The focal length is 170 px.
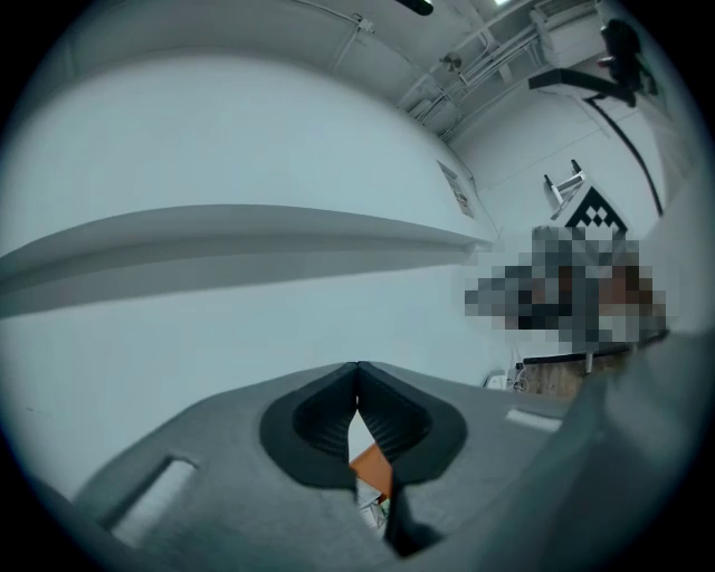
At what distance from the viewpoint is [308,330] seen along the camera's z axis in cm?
50.8

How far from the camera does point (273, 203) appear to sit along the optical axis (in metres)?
0.362

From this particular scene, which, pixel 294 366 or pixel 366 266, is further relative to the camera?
pixel 366 266

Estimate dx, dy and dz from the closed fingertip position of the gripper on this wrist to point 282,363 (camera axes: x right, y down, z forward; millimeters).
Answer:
(-225, 180, 333)

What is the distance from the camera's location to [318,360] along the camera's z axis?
50.1 cm

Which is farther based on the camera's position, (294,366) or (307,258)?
(307,258)

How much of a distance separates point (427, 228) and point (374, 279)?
0.357m

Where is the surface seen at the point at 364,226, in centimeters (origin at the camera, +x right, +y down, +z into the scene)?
(3.0, -21.2, 59.8)

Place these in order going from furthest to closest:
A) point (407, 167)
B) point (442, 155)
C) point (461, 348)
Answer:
1. point (442, 155)
2. point (461, 348)
3. point (407, 167)

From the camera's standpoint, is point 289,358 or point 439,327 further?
point 439,327

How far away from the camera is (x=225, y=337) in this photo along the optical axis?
0.379 m

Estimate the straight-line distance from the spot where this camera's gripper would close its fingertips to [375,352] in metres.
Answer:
0.551

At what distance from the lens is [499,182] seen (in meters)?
1.435

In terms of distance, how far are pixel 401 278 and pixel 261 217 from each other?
620 mm

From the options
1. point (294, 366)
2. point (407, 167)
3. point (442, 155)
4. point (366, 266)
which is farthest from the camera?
point (442, 155)

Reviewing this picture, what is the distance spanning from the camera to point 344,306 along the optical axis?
1.942 feet

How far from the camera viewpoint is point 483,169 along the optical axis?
1.556 meters

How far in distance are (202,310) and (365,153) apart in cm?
82.7

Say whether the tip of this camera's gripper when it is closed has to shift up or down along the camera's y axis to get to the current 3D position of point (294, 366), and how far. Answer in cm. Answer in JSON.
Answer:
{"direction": "down", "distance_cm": 19.6}

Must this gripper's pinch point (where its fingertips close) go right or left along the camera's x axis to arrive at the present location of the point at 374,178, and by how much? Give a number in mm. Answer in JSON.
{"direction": "right", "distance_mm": 64}

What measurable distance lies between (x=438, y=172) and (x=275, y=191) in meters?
1.250

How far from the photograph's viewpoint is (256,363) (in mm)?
406

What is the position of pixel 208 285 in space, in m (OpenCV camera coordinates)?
(-0.414, 0.004, 0.382)

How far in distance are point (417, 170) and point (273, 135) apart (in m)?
0.798

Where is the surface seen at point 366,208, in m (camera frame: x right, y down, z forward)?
(0.034, -0.250, 0.527)

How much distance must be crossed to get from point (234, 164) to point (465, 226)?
1.289 meters

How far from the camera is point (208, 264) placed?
1.284 ft
